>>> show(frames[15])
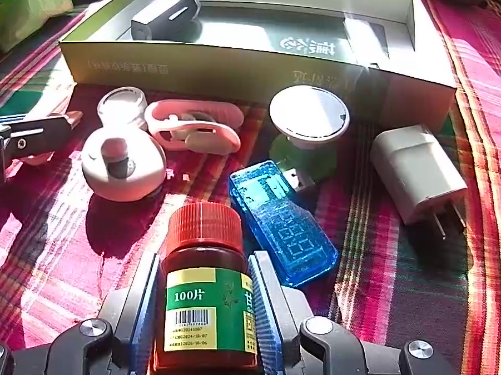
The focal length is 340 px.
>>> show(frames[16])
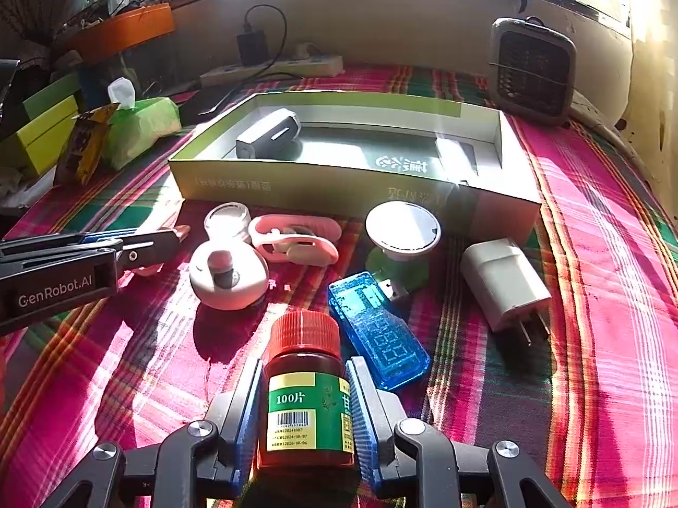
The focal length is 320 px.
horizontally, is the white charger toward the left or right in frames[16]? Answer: right
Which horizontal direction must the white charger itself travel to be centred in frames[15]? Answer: left
